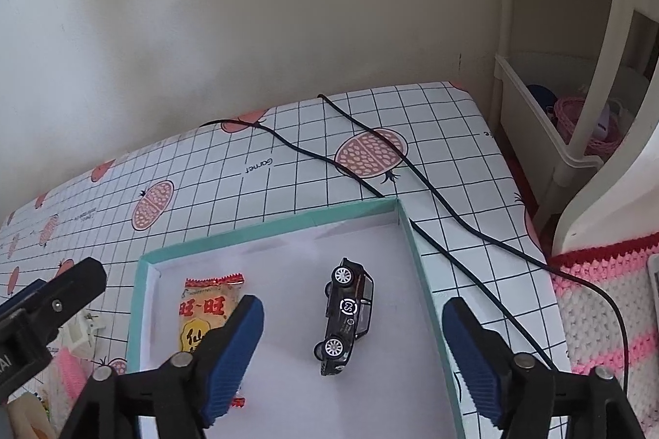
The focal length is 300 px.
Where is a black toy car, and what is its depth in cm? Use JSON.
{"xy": [351, 288], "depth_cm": 17.7}
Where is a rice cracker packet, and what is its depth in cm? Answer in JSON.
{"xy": [207, 303], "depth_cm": 19.0}
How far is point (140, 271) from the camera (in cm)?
21.4
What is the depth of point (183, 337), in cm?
17.6
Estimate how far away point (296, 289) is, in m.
0.213
